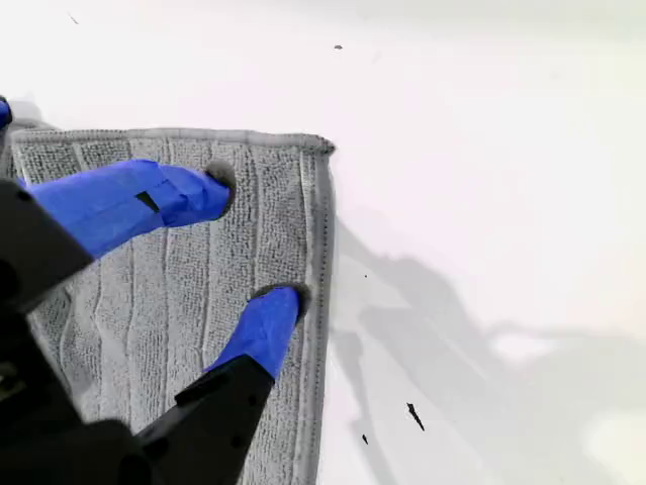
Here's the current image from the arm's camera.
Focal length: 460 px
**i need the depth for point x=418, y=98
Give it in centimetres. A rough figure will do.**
15 cm

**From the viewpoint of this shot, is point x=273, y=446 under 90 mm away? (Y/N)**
N

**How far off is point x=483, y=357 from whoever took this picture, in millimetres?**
151 mm

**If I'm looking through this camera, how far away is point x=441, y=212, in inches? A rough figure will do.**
6 in

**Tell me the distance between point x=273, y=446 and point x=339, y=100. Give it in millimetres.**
141 mm

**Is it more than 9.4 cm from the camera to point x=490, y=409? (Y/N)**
Y

